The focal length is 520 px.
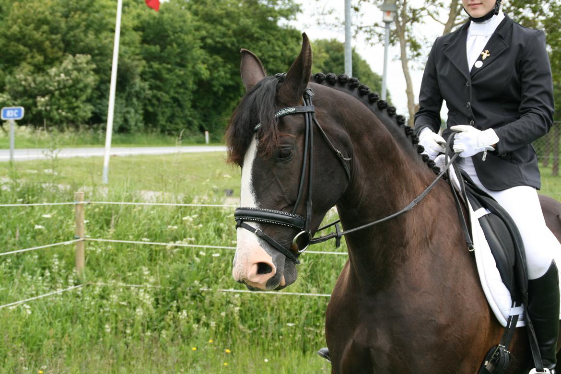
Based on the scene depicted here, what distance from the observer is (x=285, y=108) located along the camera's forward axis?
2.23 m

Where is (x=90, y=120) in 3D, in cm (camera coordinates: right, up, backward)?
(-1221, 431, -3347)

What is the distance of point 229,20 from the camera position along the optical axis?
46094mm

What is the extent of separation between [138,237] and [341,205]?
5019mm

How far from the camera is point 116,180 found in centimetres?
957

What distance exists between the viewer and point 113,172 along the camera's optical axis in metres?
13.6

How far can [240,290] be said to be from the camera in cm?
562

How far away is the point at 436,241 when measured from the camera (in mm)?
2625

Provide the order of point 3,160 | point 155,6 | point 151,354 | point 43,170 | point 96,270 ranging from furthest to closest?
point 3,160
point 155,6
point 43,170
point 96,270
point 151,354

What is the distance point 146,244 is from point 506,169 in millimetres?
5021

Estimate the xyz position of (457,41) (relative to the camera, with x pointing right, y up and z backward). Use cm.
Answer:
(105, 86, -308)

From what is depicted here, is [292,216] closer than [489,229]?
Yes

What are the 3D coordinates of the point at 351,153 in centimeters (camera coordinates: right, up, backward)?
(33, 15, -239)

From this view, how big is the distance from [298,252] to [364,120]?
724mm

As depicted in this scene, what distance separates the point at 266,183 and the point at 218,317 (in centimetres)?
375

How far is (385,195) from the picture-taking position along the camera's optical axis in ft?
8.36

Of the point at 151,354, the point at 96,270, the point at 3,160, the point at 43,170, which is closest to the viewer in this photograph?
the point at 151,354

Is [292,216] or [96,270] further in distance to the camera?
[96,270]

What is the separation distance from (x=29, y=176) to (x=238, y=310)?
16.2ft

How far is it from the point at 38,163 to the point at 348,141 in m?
11.7

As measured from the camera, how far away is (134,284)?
6137mm

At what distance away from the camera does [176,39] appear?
132ft
